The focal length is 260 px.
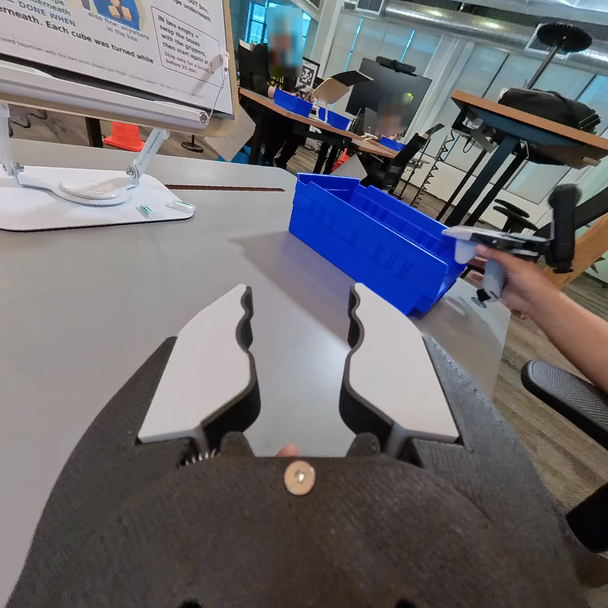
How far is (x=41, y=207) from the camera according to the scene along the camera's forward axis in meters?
0.30

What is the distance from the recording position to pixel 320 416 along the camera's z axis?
222mm

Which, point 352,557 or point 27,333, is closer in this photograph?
point 352,557

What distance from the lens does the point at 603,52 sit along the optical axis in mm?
3828

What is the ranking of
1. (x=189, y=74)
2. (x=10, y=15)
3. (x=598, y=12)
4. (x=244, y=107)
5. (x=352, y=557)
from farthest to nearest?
(x=598, y=12) > (x=244, y=107) > (x=189, y=74) > (x=10, y=15) > (x=352, y=557)

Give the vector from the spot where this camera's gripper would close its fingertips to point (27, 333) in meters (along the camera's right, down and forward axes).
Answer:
(-0.209, 0.032, 0.049)

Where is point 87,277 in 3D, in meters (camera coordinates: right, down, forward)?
(-0.214, -0.026, 0.252)

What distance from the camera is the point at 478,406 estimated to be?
0.07m

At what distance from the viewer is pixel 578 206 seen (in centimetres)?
148.6

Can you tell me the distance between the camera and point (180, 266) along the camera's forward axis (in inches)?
12.19

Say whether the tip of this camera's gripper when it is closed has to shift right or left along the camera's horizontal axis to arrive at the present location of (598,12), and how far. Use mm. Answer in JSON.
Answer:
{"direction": "right", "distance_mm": 3560}

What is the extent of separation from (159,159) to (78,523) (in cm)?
66.8

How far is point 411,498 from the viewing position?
0.05 m

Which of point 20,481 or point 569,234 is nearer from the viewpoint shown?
point 20,481

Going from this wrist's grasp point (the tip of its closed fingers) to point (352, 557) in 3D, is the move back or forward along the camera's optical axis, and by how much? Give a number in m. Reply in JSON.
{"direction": "back", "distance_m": 0.104}

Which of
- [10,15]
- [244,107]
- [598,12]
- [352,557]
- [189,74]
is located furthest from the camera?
[598,12]

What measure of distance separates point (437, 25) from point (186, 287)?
7.59 m

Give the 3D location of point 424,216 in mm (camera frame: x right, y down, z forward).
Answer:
(237, -173, 502)

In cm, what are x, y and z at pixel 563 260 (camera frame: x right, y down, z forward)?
(38.8, -6.5, 38.2)

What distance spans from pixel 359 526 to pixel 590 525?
46.8cm

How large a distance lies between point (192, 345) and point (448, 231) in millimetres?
497

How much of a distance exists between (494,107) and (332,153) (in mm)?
2209

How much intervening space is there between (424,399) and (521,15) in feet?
22.92

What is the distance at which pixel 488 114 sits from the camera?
1311 millimetres

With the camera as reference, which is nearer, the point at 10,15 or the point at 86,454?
the point at 86,454

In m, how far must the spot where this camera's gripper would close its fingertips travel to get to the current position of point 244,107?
2.92

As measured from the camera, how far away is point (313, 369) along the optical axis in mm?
258
